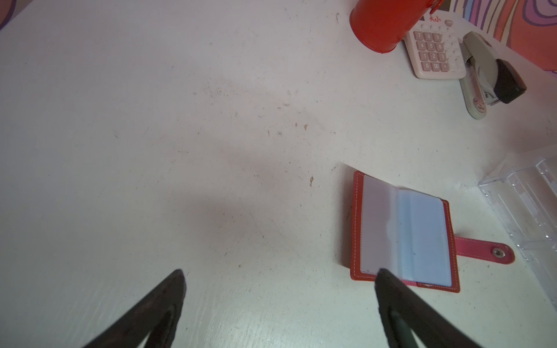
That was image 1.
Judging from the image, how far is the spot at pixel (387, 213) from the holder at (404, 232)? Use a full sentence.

The Euclidean distance from the spot at pixel (387, 213) to the holder at (404, 232) measures 29 millimeters.

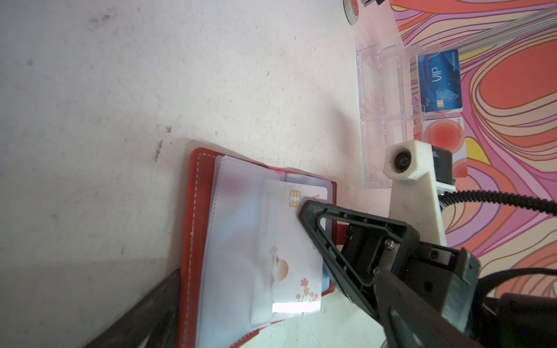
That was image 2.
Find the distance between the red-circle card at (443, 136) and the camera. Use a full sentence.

The range from the camera to the red-circle card at (443, 136) is 287 millimeters.

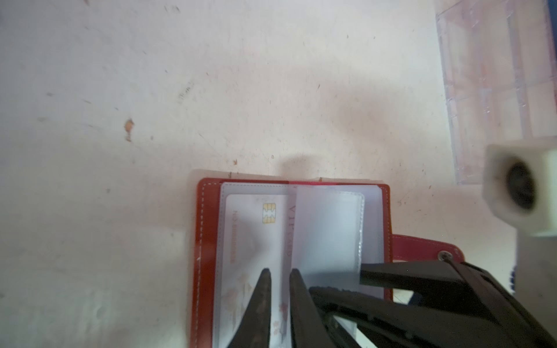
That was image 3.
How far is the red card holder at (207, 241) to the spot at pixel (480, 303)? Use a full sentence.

Taking depth into account, the red card holder at (207, 241) and the spot at pixel (480, 303) are 137 millimeters apart.

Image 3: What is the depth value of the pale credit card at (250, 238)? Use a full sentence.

The distance from the camera to the pale credit card at (250, 238) is 118 millimeters.

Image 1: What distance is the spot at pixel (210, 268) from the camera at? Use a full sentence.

The distance from the camera to the spot at pixel (210, 268) is 175 millimeters.

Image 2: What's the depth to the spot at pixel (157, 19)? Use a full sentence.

Seen from the camera, the spot at pixel (157, 19) lies at a depth of 95 millimeters.

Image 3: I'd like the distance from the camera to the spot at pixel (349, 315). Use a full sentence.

Along the camera's viewing axis, the spot at pixel (349, 315) is 96 millimeters out.

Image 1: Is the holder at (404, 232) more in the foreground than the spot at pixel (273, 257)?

No.

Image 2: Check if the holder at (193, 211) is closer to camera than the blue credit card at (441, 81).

Yes.

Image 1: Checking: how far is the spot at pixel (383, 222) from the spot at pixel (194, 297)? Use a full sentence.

As the crow flies, the spot at pixel (383, 222) to the spot at pixel (194, 297) is 204 millimeters.

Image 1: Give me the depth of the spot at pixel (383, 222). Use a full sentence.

The estimated depth of the spot at pixel (383, 222) from the camera is 223 millimeters.

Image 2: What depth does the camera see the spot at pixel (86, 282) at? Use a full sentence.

The image puts the spot at pixel (86, 282) at a depth of 72 millimeters.

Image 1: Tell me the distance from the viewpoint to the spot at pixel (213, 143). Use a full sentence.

Seen from the camera, the spot at pixel (213, 143) lies at a depth of 204 millimeters.

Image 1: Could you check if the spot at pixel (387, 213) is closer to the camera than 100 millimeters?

No.

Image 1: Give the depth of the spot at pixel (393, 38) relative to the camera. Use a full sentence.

The camera is separated from the spot at pixel (393, 38) by 297 millimeters.

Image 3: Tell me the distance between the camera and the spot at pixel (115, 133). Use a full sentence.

Along the camera's viewing axis, the spot at pixel (115, 133) is 95 millimeters out.

